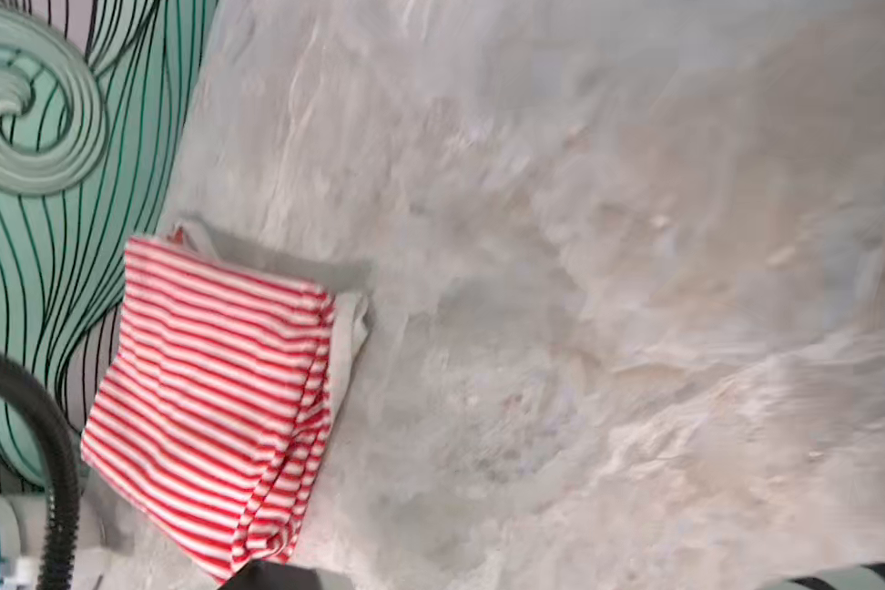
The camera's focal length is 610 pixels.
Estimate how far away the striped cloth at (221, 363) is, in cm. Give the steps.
Physical size ≈ 16.8 cm
Endpoints: (166, 533), (251, 271)
Size in the image = √((251 - 166)² + (533 - 271)²) = 275 px
Distance = focal length · physical size / size in the image = 610 · 16.8 / 275 = 37.3 cm
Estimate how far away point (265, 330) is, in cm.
37.7
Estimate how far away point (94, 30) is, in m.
0.47
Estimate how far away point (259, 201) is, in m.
0.43
